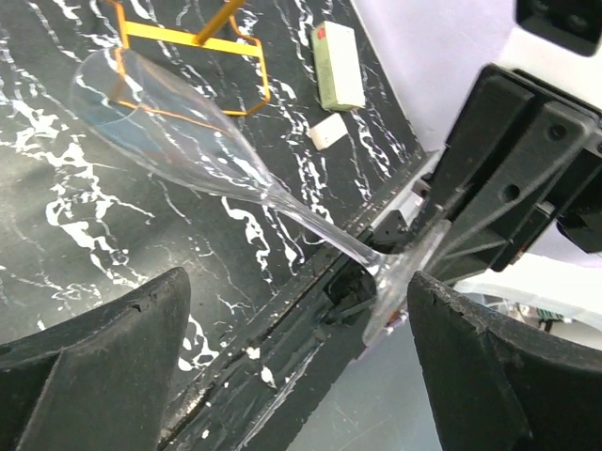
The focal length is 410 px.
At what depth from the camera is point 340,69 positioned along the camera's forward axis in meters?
0.55

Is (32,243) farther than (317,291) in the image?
No

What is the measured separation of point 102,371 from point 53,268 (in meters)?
0.31

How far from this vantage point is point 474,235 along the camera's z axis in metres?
0.22

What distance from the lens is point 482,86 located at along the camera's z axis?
197mm

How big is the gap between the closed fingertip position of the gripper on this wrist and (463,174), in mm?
109

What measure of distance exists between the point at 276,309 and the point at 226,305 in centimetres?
6.8

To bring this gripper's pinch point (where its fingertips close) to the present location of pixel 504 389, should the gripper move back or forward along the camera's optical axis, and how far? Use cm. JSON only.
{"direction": "back", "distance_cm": 7.2}

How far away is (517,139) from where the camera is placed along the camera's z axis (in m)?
0.20

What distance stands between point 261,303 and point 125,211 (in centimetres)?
18.2

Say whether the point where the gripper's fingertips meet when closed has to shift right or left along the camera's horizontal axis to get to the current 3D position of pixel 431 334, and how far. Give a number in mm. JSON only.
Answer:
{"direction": "right", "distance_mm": 40}

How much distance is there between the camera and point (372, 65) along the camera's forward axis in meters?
0.66

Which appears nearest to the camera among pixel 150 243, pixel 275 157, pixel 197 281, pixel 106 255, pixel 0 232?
pixel 0 232

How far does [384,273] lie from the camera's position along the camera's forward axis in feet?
0.65

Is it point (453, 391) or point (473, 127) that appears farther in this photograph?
point (473, 127)

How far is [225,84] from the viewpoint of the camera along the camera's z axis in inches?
18.64

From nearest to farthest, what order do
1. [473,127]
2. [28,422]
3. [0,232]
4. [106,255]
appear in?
1. [28,422]
2. [473,127]
3. [0,232]
4. [106,255]

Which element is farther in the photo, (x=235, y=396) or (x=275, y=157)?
(x=275, y=157)

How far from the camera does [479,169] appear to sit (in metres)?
0.20

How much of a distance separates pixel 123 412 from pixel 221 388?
36.4 centimetres

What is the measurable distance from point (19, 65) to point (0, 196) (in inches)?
4.50

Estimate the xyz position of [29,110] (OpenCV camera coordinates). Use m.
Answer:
(-0.230, -0.098, 0.344)

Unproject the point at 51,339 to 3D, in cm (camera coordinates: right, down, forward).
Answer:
(-5.1, 2.3, 8.2)

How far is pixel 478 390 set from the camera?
8.9 centimetres

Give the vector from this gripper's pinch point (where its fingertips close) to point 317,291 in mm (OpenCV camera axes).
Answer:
(23, 67, 381)

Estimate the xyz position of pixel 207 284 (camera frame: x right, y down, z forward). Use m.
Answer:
(-0.099, 0.062, 0.432)

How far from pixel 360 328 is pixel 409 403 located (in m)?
0.16
